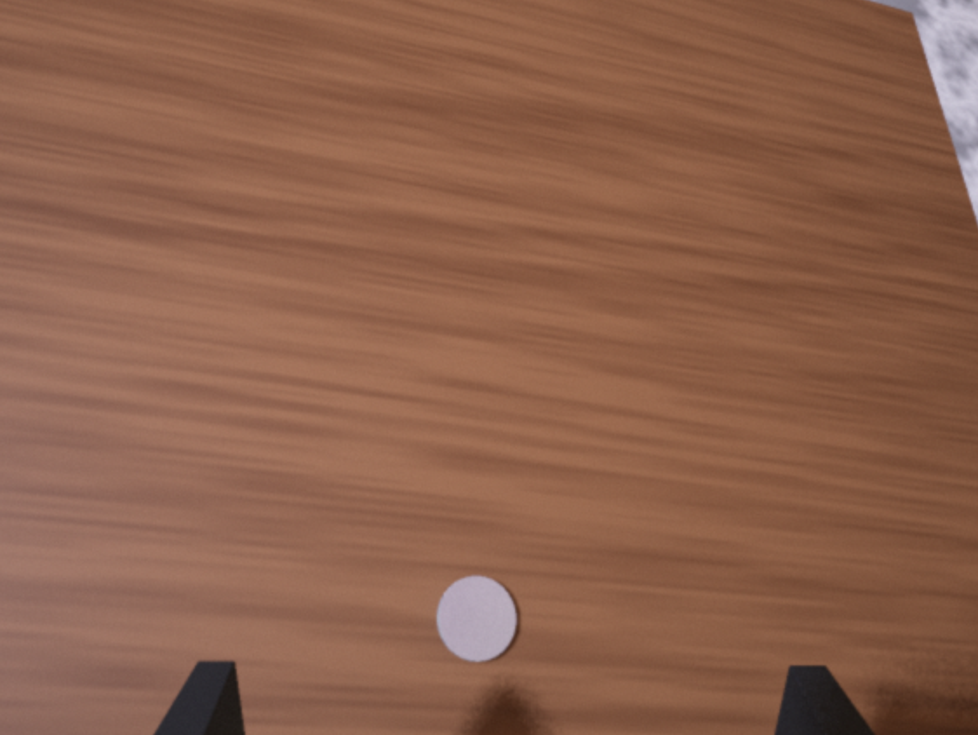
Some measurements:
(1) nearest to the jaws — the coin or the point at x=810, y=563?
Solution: coin
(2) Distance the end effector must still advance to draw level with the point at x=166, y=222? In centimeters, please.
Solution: 12.0
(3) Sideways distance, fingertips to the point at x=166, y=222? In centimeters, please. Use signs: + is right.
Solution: -8.9
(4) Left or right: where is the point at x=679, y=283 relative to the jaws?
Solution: right
